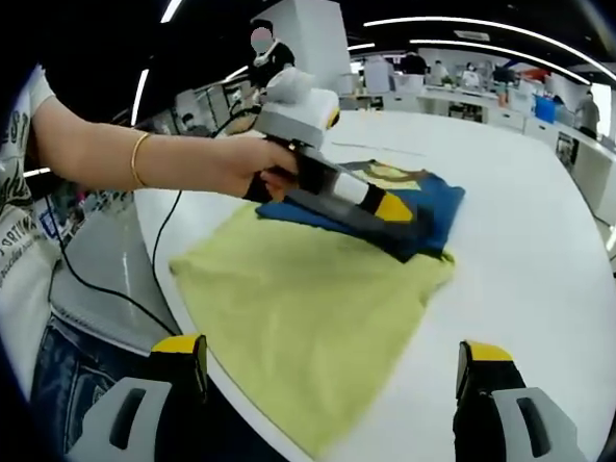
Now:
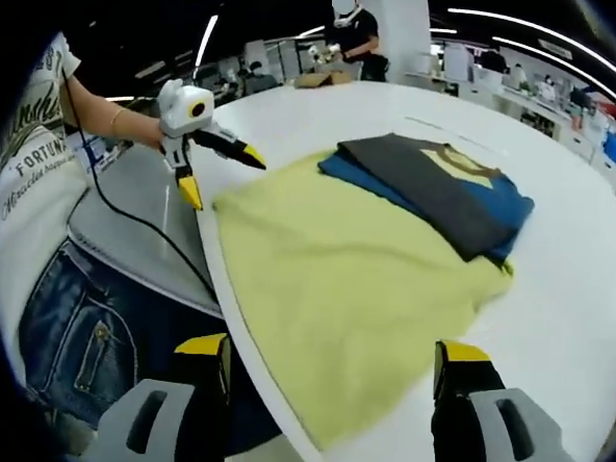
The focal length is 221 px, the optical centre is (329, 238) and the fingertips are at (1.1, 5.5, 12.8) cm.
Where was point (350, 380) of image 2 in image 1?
[323, 392]
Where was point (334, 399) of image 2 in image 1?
[314, 412]
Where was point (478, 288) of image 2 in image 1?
[421, 284]
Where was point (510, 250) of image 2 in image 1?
[446, 240]
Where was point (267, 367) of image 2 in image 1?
[247, 396]
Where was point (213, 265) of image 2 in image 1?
[181, 320]
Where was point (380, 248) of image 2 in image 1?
[322, 272]
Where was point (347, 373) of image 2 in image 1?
[319, 386]
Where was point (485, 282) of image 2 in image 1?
[427, 276]
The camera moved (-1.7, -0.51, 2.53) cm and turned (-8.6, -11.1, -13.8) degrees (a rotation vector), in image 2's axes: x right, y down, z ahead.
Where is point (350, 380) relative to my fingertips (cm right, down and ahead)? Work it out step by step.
Match in image 1: (323, 392)
Lens distortion: too large to triangulate
Depth by eye ≈ 13.8 cm
Right of the camera ≈ 1.5 cm
Down from the camera ≈ 10.4 cm
Offset = (right, down, depth) - fingertips = (1.5, 10.4, 13.8) - (1.1, 5.5, 12.8) = (0.4, 4.9, 1.0) cm
Would the fingertips close on that exact spot? no
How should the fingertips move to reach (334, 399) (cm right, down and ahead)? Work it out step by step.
Match in image 1: (314, 412)
Lens distortion: too large to triangulate
Depth by eye ≈ 12.8 cm
Right of the camera ≈ 0.4 cm
Down from the camera ≈ 11.6 cm
Offset = (right, down, depth) - fingertips = (0.4, 11.6, 12.8) - (1.1, 5.5, 12.8) = (-0.7, 6.1, 0.0) cm
Would the fingertips close on that exact spot? no
